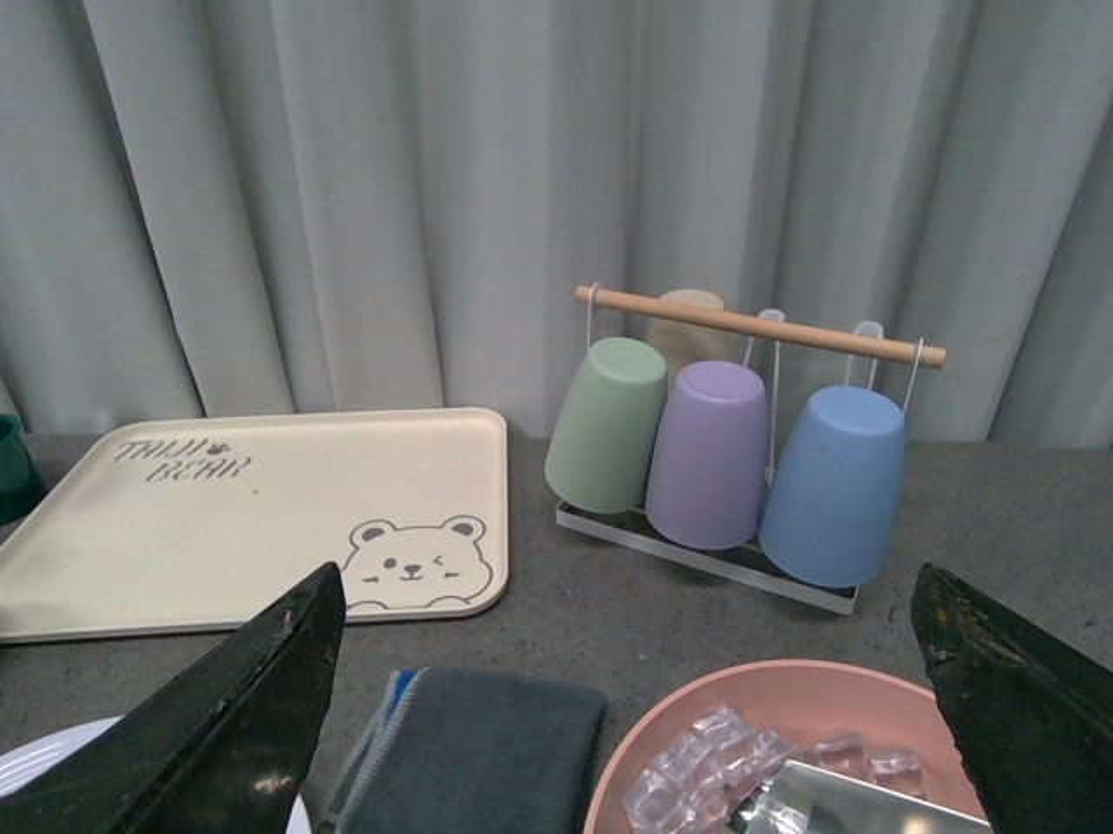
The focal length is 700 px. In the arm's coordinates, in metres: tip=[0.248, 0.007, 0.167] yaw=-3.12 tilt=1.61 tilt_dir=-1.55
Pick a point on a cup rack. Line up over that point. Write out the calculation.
Cup rack: at (764, 327)
Spot straight below the gripper: below the image
Error right in the image ~ 0.132 m
Error up in the image ~ 0.379 m
Image right, in the arm's axes = (cos(yaw), sin(yaw)) = (cos(-3.12), sin(-3.12)) = (-1.000, -0.022)
Image up, in the arm's axes = (-sin(yaw), cos(yaw)) = (0.022, -1.000)
Move = error right * image right + error up * image up = 0.132 * (-1.000, -0.022) + 0.379 * (0.022, -1.000) = (-0.124, -0.382) m
New position = tip + move = (0.248, 0.007) + (-0.124, -0.382) = (0.124, -0.375) m
Length of the move = sqrt((-0.124)**2 + (-0.382)**2) = 0.402 m
Lined up to begin with (within 0.02 m)? 0.402 >= 0.02, so no
